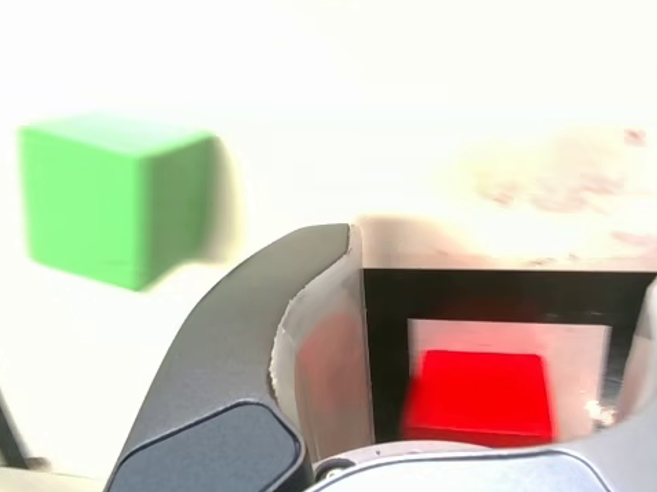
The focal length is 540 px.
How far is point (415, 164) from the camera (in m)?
0.159
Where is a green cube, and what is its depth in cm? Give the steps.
Position in the image: (116, 186)
Opposite edges: (24, 193), (206, 209)
Size in the image = sqrt((206 - 24)^2 + (209 - 193)^2) = 183 px
True size: about 5.0 cm
Depth = focal length * true size / size in the image = 540 * 5.0 / 183 = 14.8 cm
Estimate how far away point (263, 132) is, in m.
0.166
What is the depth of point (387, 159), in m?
0.161
